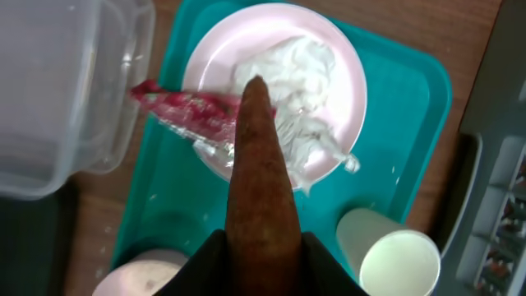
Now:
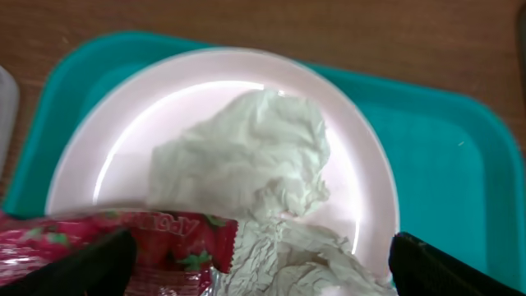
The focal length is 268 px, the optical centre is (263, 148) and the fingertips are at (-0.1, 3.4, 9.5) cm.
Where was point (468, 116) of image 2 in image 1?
[430, 69]
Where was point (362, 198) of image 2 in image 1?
[347, 108]
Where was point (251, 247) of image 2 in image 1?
[281, 123]
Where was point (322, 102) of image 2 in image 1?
[337, 49]
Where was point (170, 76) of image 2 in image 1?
[252, 18]
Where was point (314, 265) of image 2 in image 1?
[312, 138]
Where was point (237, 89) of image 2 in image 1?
[288, 32]
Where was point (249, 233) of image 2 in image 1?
[282, 117]
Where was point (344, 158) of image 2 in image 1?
[343, 83]
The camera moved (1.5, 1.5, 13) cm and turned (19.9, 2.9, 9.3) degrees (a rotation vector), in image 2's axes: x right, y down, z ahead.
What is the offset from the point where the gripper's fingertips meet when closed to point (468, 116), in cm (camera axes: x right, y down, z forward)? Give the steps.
In image 1: (430, 69)
Lens distortion: small
Without the rotation = (430, 69) rotated by (-19.9, -2.9, -9.3) degrees = (397, 142)
Disparity in x = 397 - 468 = -71 px
Pixels from centre = 397 - 263 = 134 px
Depth = (focal length * move right - pixels from centre * move ahead) / disparity = (268 * 1.5 - 134 * 13) / (-71) = (402 - 1742) / (-71) = -1340 / (-71) = 18.9 cm
Right of the camera = (x - centre x) * depth / focal length = (468 - 263) * 18.9 / 268 = 14.5 cm
Down from the camera = (y - centre y) * depth / focal length = (116 - 148) * 18.9 / 268 = -2.3 cm
From the fingertips = (right, down, depth) - fingertips = (14.5, -2.3, 18.9) - (-0.1, 3.4, 9.5) = (14.6, -5.7, 9.4) cm
Between the fingers? no
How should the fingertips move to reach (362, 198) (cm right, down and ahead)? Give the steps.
In image 1: (347, 108)
Lens distortion: small
Without the rotation = (347, 108) rotated by (-19.9, -2.9, -9.3) degrees = (332, 190)
Disparity in x = 332 - 362 = -30 px
Pixels from centre = 332 - 263 = 69 px
Depth = (focal length * move right - pixels from centre * move ahead) / disparity = (268 * 1.5 - 69 * 13) / (-30) = (402 - 897) / (-30) = -495 / (-30) = 16.5 cm
Right of the camera = (x - centre x) * depth / focal length = (362 - 263) * 16.5 / 268 = 6.1 cm
Down from the camera = (y - centre y) * depth / focal length = (198 - 148) * 16.5 / 268 = 3.1 cm
From the fingertips = (right, down, depth) - fingertips = (6.1, 3.1, 16.5) - (-0.1, 3.4, 9.5) = (6.2, -0.3, 7.0) cm
Between the fingers? no
